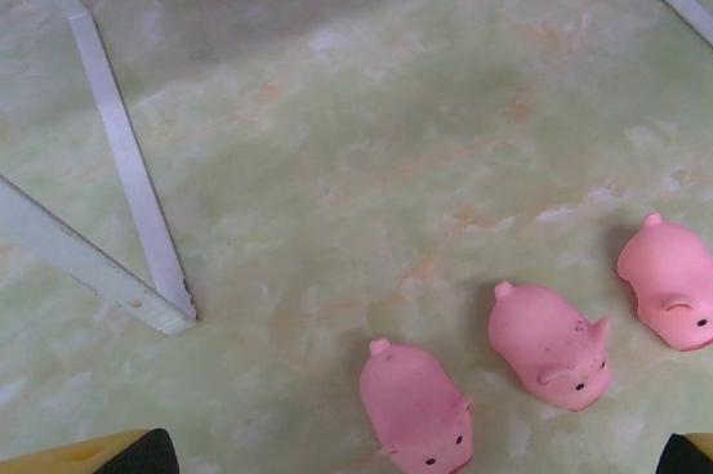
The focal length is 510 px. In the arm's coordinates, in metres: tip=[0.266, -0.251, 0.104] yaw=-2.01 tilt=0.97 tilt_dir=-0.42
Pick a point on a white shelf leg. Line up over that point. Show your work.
White shelf leg: at (130, 191)
Where the gripper would land: (424, 460)
Error right in the image ≈ -0.134 m
Error up in the image ≈ 0.114 m
Image right, in the arm's axes = (cos(yaw), sin(yaw)) = (cos(-2.01), sin(-2.01)) = (-0.425, -0.905)
Image up, in the arm's axes = (-sin(yaw), cos(yaw)) = (0.905, -0.425)
Move = error right × image right + error up × image up = -0.134 × (-0.425, -0.905) + 0.114 × (0.905, -0.425) = (0.160, 0.073) m
New position = tip + move = (0.266, -0.251) + (0.160, 0.073) = (0.426, -0.178) m
Distance to move = √(0.160² + 0.073²) = 0.176 m
Lined up to begin with (within 0.02 m)? 0.176 ≥ 0.02, so no
